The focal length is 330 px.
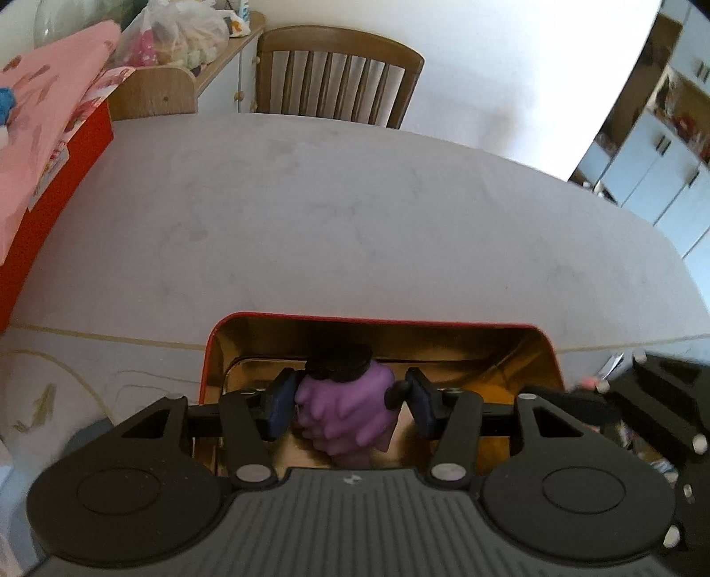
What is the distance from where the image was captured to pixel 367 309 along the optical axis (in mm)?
232

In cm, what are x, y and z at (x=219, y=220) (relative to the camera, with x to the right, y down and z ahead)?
(-10.8, -6.2, 25.3)

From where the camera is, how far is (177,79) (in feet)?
1.025

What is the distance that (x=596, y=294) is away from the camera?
30.0 cm

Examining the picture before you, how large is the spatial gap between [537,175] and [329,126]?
0.313m

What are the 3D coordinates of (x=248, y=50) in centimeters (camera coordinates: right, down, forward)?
(-23.4, -55.7, 57.4)

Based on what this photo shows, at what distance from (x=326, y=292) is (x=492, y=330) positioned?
11.6 cm

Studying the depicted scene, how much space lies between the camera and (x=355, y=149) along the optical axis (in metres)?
0.345

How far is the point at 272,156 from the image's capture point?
314 mm

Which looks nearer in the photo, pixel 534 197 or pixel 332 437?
pixel 332 437

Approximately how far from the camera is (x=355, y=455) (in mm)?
134

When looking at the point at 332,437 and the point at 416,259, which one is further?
the point at 416,259

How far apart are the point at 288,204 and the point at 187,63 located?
338mm

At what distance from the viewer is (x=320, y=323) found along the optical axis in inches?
5.86

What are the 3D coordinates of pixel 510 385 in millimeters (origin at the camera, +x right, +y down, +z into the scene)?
(104, 59, 193)

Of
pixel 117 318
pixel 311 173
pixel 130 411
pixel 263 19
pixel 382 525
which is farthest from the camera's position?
pixel 263 19

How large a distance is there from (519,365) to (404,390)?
0.345ft

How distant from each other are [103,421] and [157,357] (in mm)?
57

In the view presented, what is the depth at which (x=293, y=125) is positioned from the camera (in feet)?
1.169

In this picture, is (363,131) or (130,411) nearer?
(130,411)

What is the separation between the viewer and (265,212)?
266 mm

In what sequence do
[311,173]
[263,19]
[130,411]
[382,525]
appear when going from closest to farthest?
[382,525] → [130,411] → [311,173] → [263,19]

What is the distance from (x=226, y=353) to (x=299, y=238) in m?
0.127
